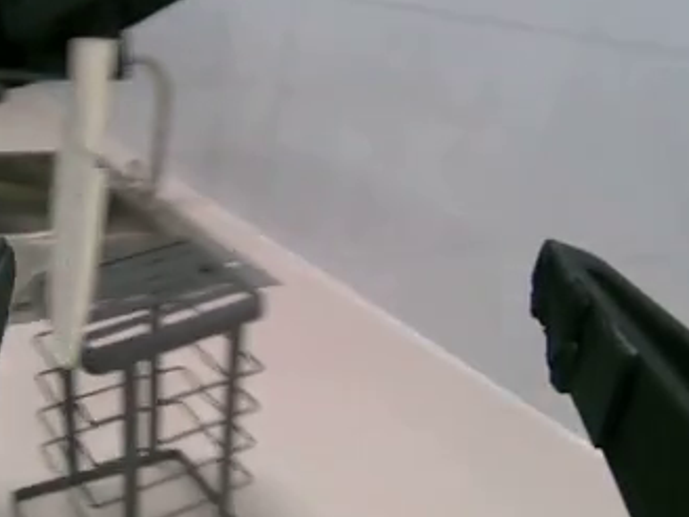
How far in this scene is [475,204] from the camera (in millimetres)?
836

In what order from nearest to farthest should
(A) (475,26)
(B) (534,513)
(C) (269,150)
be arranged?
(B) (534,513) < (A) (475,26) < (C) (269,150)

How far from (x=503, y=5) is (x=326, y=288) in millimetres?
368

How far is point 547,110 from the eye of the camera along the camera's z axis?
2.475ft

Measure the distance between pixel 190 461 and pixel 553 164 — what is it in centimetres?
48.0

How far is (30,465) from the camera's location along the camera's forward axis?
1.609 ft

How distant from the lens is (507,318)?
82.7cm

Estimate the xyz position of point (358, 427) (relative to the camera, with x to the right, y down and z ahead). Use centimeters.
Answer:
(0.9, 15.0, 61.5)

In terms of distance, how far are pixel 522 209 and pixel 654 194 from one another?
0.14m

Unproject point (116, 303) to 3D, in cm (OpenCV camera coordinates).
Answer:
(-12.9, 2.5, 37.1)

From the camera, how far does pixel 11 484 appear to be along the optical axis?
0.47 metres

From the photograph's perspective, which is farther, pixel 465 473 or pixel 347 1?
pixel 347 1

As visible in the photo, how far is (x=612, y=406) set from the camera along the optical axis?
4.00 inches

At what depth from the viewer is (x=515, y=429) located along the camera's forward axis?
0.66m

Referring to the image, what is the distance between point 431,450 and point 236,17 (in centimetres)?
79.7

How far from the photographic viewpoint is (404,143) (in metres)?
0.90

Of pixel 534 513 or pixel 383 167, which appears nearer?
pixel 534 513

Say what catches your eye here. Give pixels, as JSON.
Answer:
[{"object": "rack", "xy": [150, 423]}]
